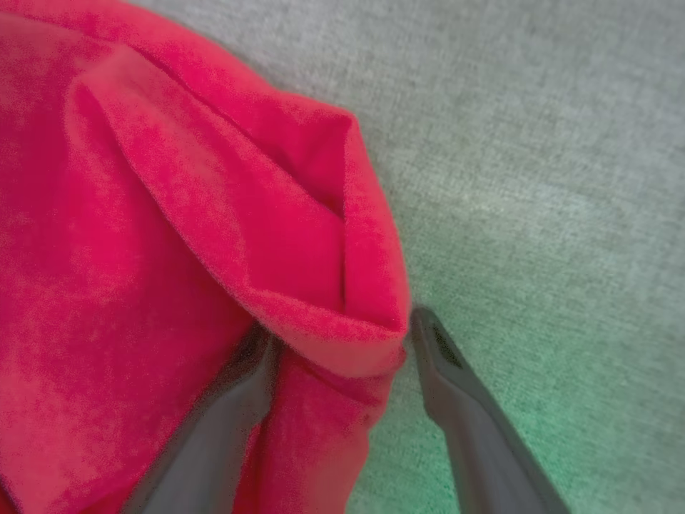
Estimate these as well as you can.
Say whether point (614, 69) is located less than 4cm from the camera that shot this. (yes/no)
no

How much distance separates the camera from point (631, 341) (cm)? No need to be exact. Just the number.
8

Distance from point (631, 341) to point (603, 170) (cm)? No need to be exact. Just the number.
4

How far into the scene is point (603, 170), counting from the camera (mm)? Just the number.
80

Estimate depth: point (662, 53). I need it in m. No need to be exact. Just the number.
0.08

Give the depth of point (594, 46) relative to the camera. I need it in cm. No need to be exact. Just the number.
8

